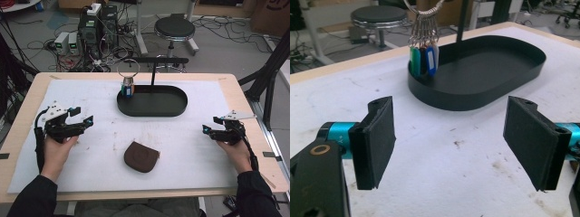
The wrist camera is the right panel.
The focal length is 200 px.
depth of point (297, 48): 161.7 cm
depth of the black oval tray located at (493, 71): 38.4 cm
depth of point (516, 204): 18.5 cm
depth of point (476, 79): 35.7 cm
